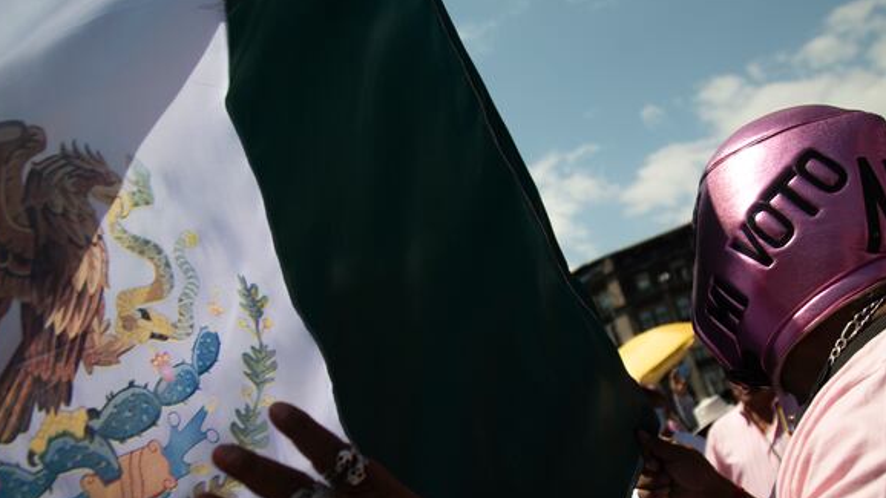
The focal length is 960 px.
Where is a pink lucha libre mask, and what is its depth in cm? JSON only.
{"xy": [797, 230], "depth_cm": 91.3}
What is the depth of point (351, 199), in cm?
103.4
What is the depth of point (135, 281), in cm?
91.0
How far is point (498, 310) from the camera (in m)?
1.086
